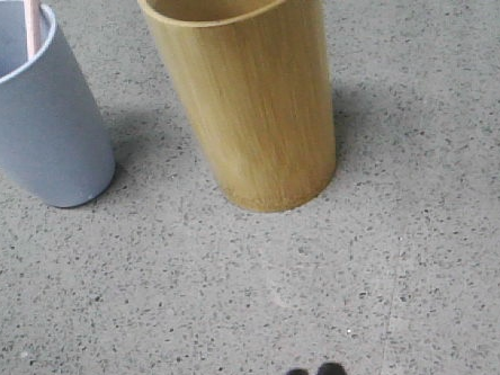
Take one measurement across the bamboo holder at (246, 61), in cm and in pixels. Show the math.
True size ≈ 7.6 cm
Edges: (185, 108), (330, 92)
Apparent size = √((330 − 185)² + (108 − 92)²) = 146 px
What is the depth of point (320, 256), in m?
0.32
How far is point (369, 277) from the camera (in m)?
0.30
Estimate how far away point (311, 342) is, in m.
0.29
